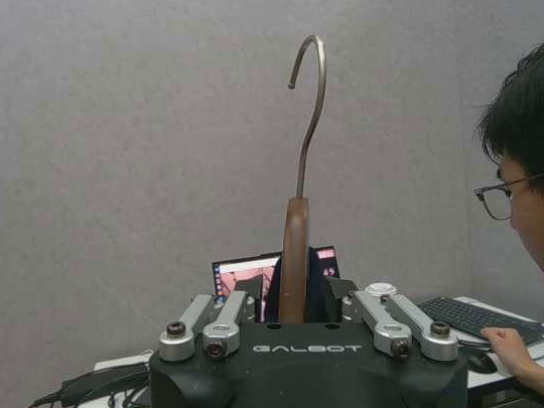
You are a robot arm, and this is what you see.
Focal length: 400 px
Prompt: Farther one, the point at (x=435, y=62) or the point at (x=94, y=193)? Reply in plain English.
Response: The point at (x=435, y=62) is more distant.

Prompt: Which of the point at (x=96, y=330) and the point at (x=451, y=50) is the camera farther from? Reply in plain English.
Response: It's the point at (x=451, y=50).

Prompt: So how far away from us is the point at (x=18, y=207) in this picture? Reply in plain English.
Response: 86.3 cm or so.

Prompt: Estimate the camera's range to the point at (x=149, y=85). Reply in plain English.
Response: About 91.6 cm from the camera.

Prompt: How far back from the lens is the point at (x=176, y=35)? Reply in plain English.
Response: Estimated at 92.4 cm.

